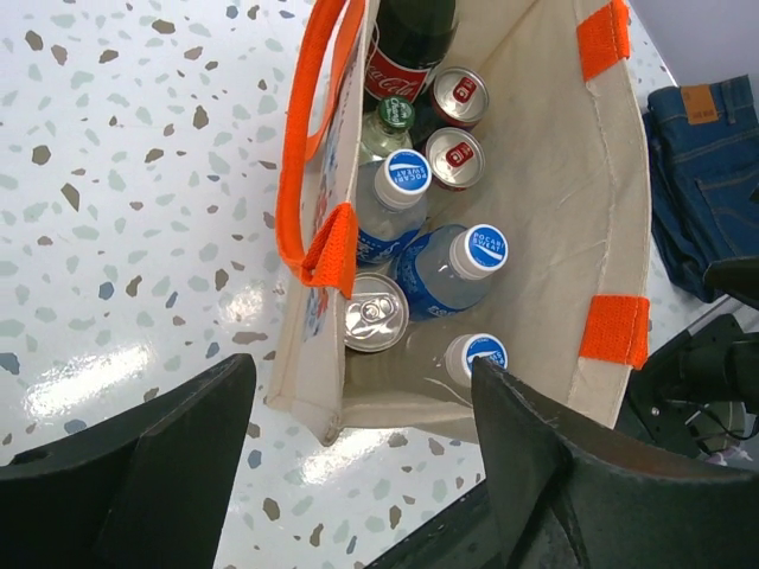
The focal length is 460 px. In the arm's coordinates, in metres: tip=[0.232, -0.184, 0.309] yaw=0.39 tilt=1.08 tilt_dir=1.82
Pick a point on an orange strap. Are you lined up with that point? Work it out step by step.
Orange strap: pixel (614, 337)
Spot straight below the gripper: (333, 372)
Gap right in the image ≈ 0.154 m
Gap up in the image ≈ 0.021 m
Image right, in the arm's axes = (cos(yaw), sin(yaw)) = (cos(0.39), sin(0.39)) = (0.925, 0.380)
Image up, in the arm's axes = (-sin(yaw), cos(yaw)) = (-0.380, 0.925)
Move = gap right · image right + gap up · image up = 0.154 · (0.925, 0.380) + 0.021 · (-0.380, 0.925) = (0.134, 0.078) m
Goal = tip + move = (0.232, -0.184) + (0.134, 0.078) = (0.366, -0.106) m
Distance to move = √(0.134² + 0.078²) = 0.155 m
Lined up (within 0.02 m)? 0.155 ≥ 0.02, so no
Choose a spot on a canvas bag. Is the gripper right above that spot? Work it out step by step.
Canvas bag: pixel (562, 189)
Spot straight below the gripper: (333, 372)
Gap right in the image ≈ 0.168 m
Gap up in the image ≈ 0.132 m
Image right, in the arm's axes = (cos(yaw), sin(yaw)) = (cos(0.39), sin(0.39)) = (0.925, 0.380)
Image up, in the arm's axes = (-sin(yaw), cos(yaw)) = (-0.380, 0.925)
Move = gap right · image right + gap up · image up = 0.168 · (0.925, 0.380) + 0.132 · (-0.380, 0.925) = (0.105, 0.186) m
Goal = tip + move = (0.232, -0.184) + (0.105, 0.186) = (0.337, 0.002) m
Distance to move = √(0.105² + 0.186²) = 0.214 m
Lined up (within 0.02 m)? 0.214 ≥ 0.02, so no
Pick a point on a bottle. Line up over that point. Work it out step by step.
Bottle: pixel (444, 272)
Spot straight below the gripper: (333, 372)
Gap right in the image ≈ 0.081 m
Gap up in the image ≈ 0.069 m
Image right, in the arm's axes = (cos(yaw), sin(yaw)) = (cos(0.39), sin(0.39)) = (0.925, 0.380)
Image up, in the arm's axes = (-sin(yaw), cos(yaw)) = (-0.380, 0.925)
Move = gap right · image right + gap up · image up = 0.081 · (0.925, 0.380) + 0.069 · (-0.380, 0.925) = (0.049, 0.095) m
Goal = tip + move = (0.232, -0.184) + (0.049, 0.095) = (0.281, -0.089) m
Distance to move = √(0.049² + 0.095²) = 0.107 m
Already lined up (within 0.02 m)? 0.107 ≥ 0.02, so no
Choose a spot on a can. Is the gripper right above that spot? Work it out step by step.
Can: pixel (377, 307)
Spot straight below the gripper: (333, 372)
Gap right in the image ≈ 0.044 m
Gap up in the image ≈ 0.048 m
Image right, in the arm's axes = (cos(yaw), sin(yaw)) = (cos(0.39), sin(0.39)) = (0.925, 0.380)
Image up, in the arm's axes = (-sin(yaw), cos(yaw)) = (-0.380, 0.925)
Move = gap right · image right + gap up · image up = 0.044 · (0.925, 0.380) + 0.048 · (-0.380, 0.925) = (0.022, 0.061) m
Goal = tip + move = (0.232, -0.184) + (0.022, 0.061) = (0.254, -0.123) m
Distance to move = √(0.022² + 0.061²) = 0.065 m
Lined up (within 0.02 m)? 0.065 ≥ 0.02, so no
